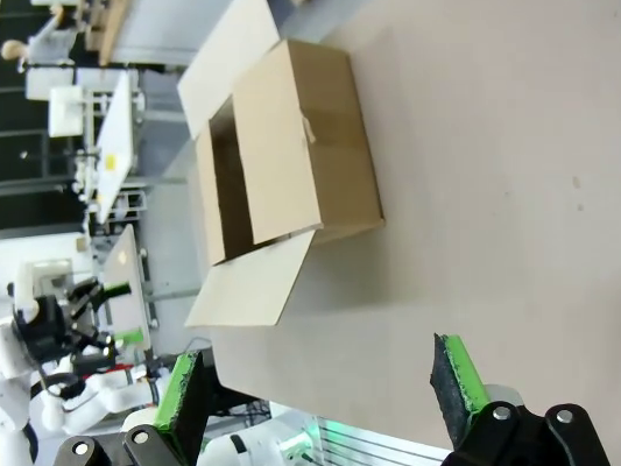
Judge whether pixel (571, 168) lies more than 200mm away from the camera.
yes

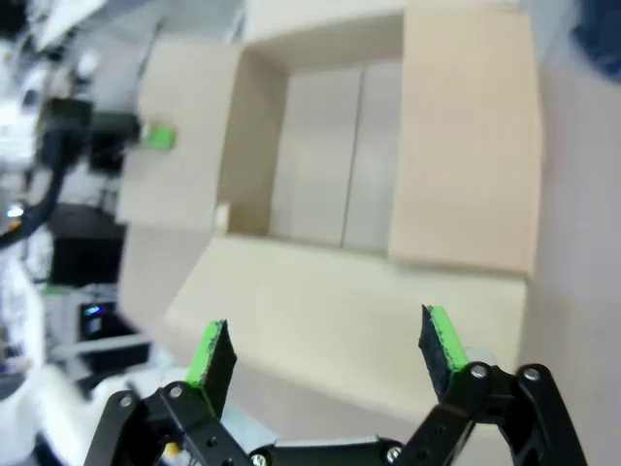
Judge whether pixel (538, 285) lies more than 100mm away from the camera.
yes

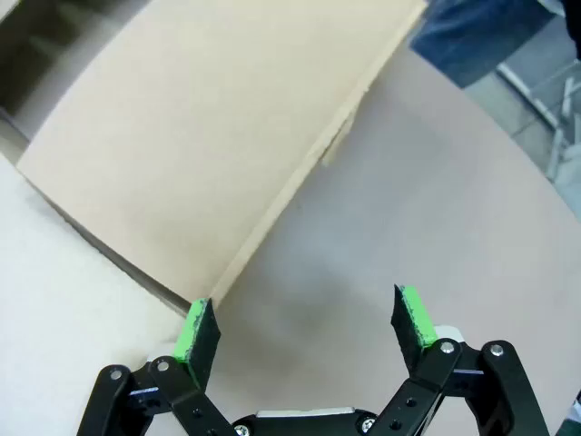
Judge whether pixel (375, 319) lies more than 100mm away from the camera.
yes

